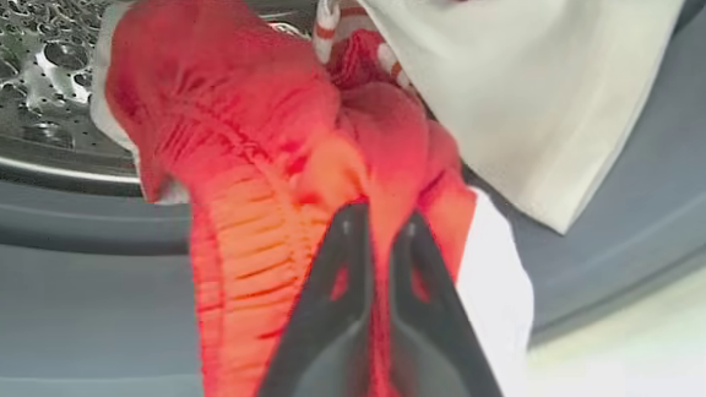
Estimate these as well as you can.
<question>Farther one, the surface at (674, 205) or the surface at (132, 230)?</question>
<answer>surface at (132, 230)</answer>
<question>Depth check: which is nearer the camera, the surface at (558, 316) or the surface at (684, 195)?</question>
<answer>surface at (684, 195)</answer>
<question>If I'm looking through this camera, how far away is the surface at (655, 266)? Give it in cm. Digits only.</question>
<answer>12.8</answer>
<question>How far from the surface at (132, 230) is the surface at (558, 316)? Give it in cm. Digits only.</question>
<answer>13.9</answer>
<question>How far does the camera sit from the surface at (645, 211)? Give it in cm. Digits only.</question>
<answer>12.7</answer>
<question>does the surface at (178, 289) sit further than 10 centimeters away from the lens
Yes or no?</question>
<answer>yes</answer>
